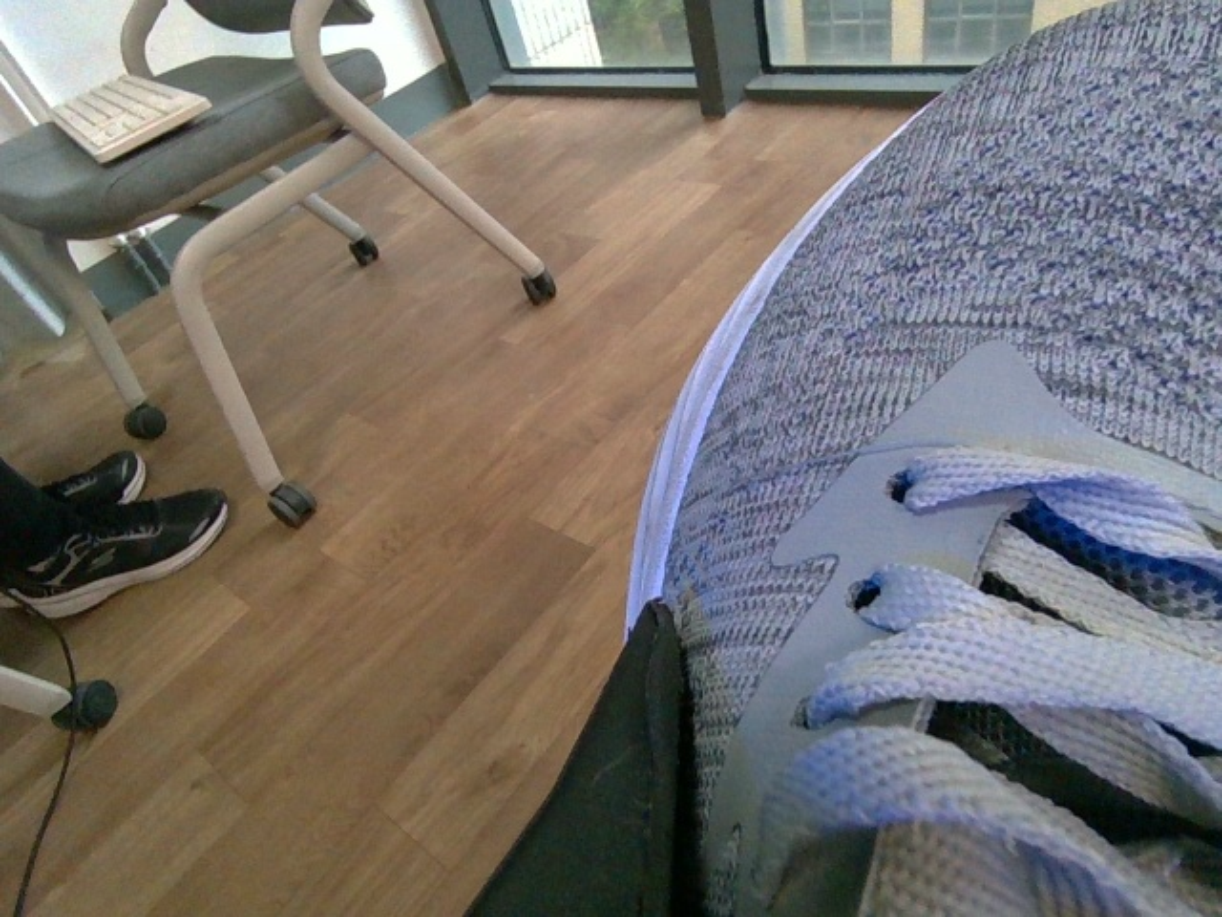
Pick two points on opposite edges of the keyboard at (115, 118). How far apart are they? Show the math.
Actual size ≈ 13.1 cm
Endpoints: (72, 139), (179, 88)
Size in the image = √((179 − 72)² + (139 − 88)²) = 119 px
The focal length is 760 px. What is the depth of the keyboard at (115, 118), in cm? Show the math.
Distance from the camera = focal length × actual size / size in the image = 760 × 13.1 / 119 = 83.7 cm
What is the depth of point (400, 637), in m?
0.833
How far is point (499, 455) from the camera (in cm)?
102.3
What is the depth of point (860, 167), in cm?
13.3
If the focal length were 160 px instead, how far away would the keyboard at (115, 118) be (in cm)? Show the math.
Distance from the camera = focal length × actual size / size in the image = 160 × 13.1 / 119 = 17.6 cm
